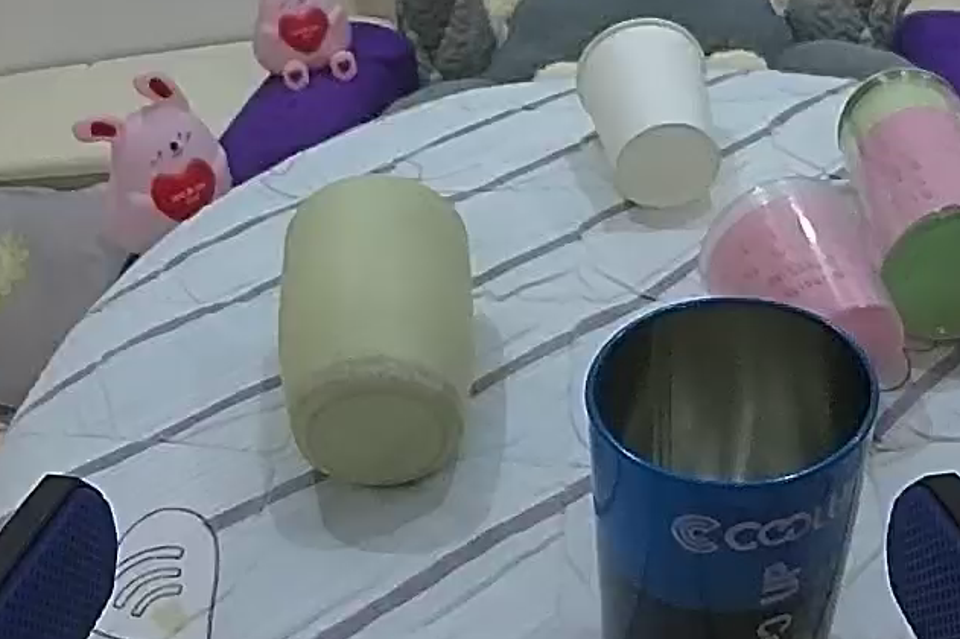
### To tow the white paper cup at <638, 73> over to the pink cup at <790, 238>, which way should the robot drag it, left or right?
right

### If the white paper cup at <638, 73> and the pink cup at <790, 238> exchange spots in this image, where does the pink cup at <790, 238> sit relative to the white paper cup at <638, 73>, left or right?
left

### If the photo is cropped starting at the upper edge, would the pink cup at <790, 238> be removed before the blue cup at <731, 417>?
yes

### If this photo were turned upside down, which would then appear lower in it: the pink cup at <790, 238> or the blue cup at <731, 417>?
the pink cup

